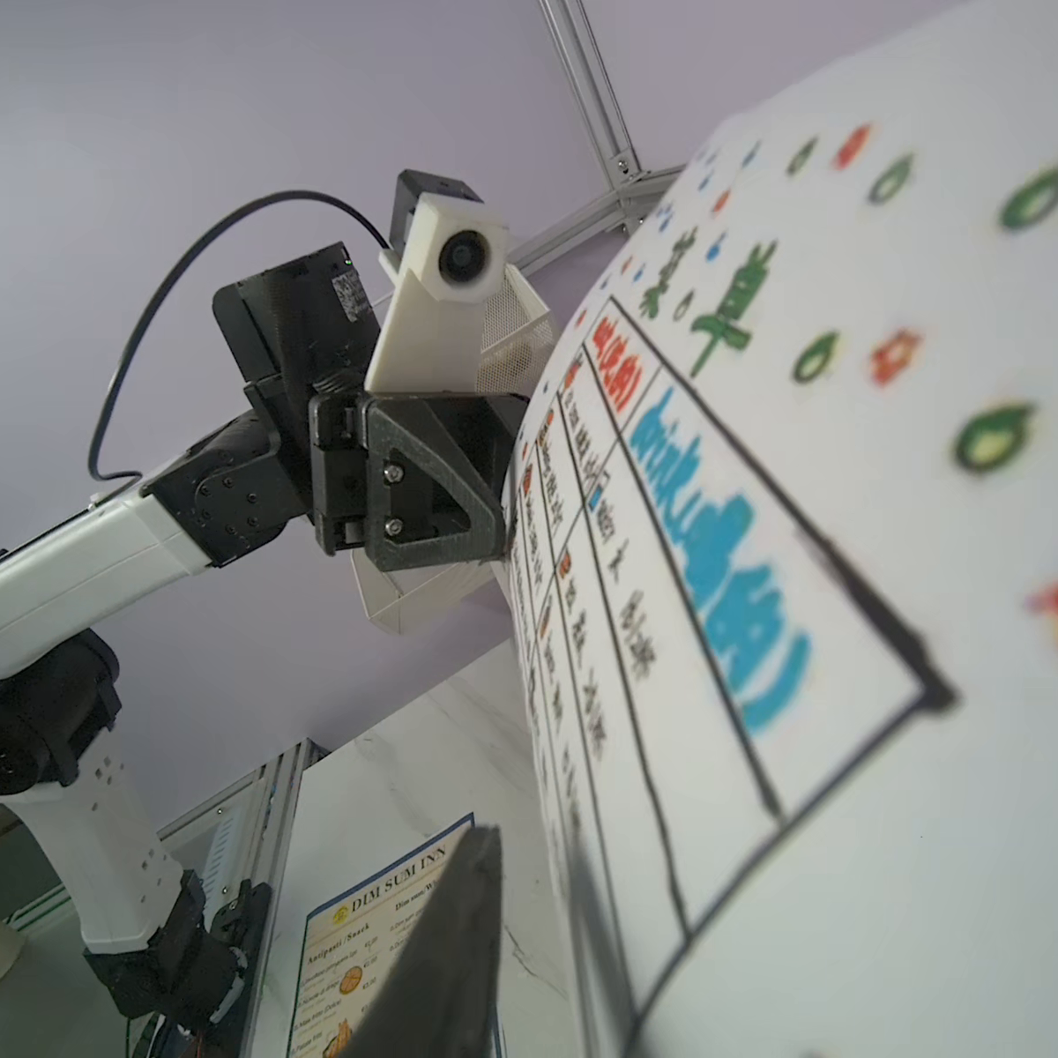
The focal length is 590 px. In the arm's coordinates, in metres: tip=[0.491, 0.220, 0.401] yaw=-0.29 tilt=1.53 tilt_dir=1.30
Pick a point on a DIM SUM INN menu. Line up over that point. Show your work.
DIM SUM INN menu: pixel (829, 435)
Going straight down, the gripper lands at: (566, 855)
Gap right in the picture ≈ 0.050 m
Gap up in the picture ≈ -0.007 m (as if seen from straight overhead; perspective puts the point's pixel above the landing spot)
Picture right, in the arm's axes = (cos(yaw), sin(yaw)) = (cos(-0.29), sin(-0.29)) = (0.958, -0.286)
Picture up, in the arm's axes = (-sin(yaw), cos(yaw)) = (0.286, 0.958)
Move = gap right * picture right + gap up * picture up = 0.050 * (0.958, -0.286) + (-0.007) * (0.286, 0.958) = (0.046, -0.021) m
New position = tip + move = (0.491, 0.220) + (0.046, -0.021) = (0.537, 0.199) m
Length of the move = sqrt(0.046^2 + (-0.021)^2) = 0.051 m
Lined up already (within 0.02 m)? 0.051 >= 0.02, so no
